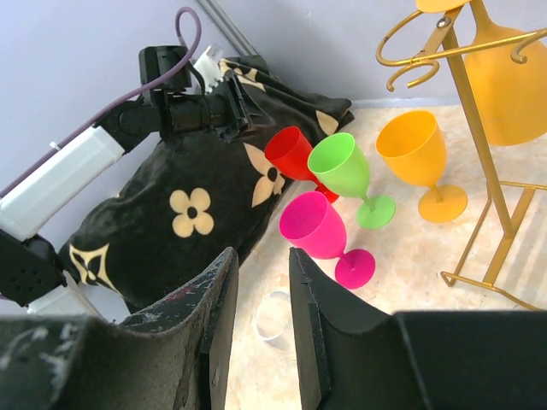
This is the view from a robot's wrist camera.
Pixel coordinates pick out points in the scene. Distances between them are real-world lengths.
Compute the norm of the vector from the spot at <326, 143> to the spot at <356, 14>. The estimated distance from the spot at <356, 14> to the spot at <326, 143> is 28.2 cm.
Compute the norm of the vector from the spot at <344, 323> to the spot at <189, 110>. The estimated distance from the spot at <189, 110> to the spot at <344, 323> is 48.9 cm.
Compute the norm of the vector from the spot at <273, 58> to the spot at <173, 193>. The estimated distance from the spot at <173, 193> to the spot at <273, 58> is 47.4 cm.
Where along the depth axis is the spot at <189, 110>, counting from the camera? From the viewpoint of this photo, the spot at <189, 110> is 50.4 cm away.
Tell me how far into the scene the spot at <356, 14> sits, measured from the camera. The spot at <356, 14> lies at roughly 63.2 cm from the camera.
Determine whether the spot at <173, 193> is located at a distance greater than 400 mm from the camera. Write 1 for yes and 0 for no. 1
